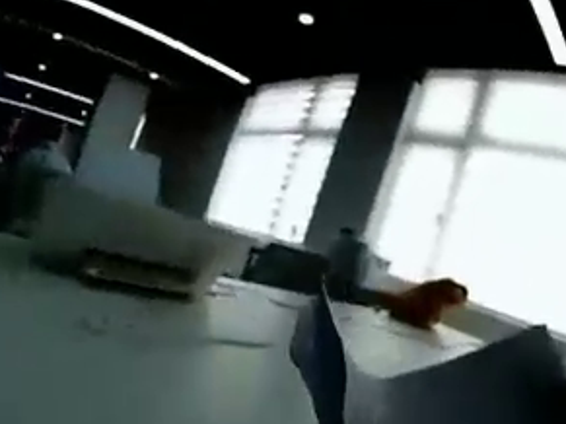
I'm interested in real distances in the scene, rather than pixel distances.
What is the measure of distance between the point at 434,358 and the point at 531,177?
1959 mm

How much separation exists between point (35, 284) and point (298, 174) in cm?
346.6

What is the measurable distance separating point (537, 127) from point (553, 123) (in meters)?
0.115

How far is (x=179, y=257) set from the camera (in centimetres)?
82.5

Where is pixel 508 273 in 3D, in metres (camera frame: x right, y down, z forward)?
(1.373, 0.326, 2.223)

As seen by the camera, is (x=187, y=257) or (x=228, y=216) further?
(x=228, y=216)

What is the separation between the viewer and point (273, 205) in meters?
4.027

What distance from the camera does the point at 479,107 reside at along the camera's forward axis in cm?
271.1

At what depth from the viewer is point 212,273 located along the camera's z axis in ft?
2.785

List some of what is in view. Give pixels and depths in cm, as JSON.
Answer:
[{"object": "white printer", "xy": [146, 251], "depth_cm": 78.0}]

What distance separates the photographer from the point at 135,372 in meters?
0.330

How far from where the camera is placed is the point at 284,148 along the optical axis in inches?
163.89

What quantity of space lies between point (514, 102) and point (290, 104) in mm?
2378

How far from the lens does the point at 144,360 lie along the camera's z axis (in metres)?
0.367

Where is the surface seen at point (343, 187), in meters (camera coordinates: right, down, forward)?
(0.492, -0.206, 3.384)

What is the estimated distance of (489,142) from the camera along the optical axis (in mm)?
2577

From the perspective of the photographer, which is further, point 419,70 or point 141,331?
point 419,70

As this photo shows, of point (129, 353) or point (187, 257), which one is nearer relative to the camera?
point (129, 353)
